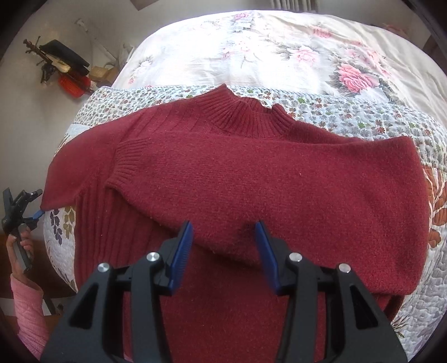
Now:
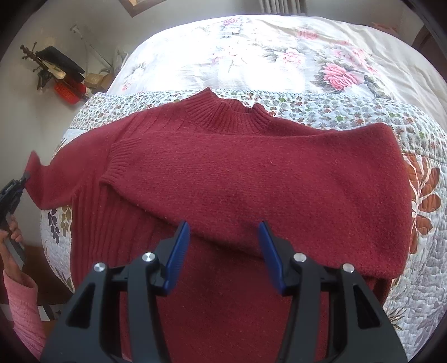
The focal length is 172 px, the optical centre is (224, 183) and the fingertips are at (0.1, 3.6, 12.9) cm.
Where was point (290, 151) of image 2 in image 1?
[318, 161]
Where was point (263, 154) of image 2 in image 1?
[290, 163]
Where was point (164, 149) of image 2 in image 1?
[179, 152]
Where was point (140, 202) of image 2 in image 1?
[153, 214]
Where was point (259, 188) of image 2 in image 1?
[289, 203]
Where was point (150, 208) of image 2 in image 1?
[165, 221]
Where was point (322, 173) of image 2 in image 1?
[350, 187]
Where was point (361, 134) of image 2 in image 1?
[387, 147]
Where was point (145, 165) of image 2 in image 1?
[157, 170]
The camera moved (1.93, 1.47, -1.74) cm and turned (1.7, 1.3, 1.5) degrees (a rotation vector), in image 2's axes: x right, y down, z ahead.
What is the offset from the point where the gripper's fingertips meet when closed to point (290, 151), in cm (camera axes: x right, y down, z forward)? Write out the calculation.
In image 1: (318, 161)
Lens distortion: too large to triangulate
Depth by eye: about 17.4 cm
Right of the camera: about 7.2 cm
Down from the camera: about -3.5 cm
From the fingertips = (right, down, depth) - fingertips = (7.2, -3.5, 17.4) - (0.1, 3.6, 12.9) = (7.1, -7.1, 4.5) cm
If I closed now, would that point be between the fingertips? no
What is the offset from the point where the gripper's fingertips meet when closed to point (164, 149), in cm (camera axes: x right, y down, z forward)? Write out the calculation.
In image 1: (179, 152)
Lens distortion: too large to triangulate
Depth by eye: about 19.8 cm
Right of the camera: about -7.3 cm
Down from the camera: about -4.2 cm
From the fingertips = (right, down, depth) - fingertips = (-7.3, -4.2, 19.8) - (0.1, 3.6, 12.9) = (-7.4, -7.8, 6.9) cm
If I closed now, would that point be between the fingertips? no
